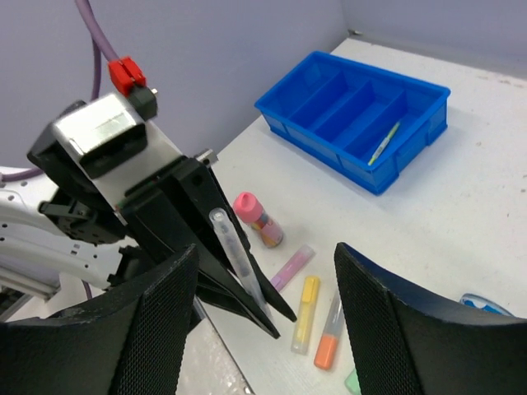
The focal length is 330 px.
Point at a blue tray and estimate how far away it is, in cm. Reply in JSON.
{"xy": [317, 94], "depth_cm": 69.0}
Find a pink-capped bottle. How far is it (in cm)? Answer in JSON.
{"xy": [249, 210], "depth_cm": 50.4}
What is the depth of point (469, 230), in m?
0.47
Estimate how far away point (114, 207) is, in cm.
21.0
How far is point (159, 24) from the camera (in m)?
0.64
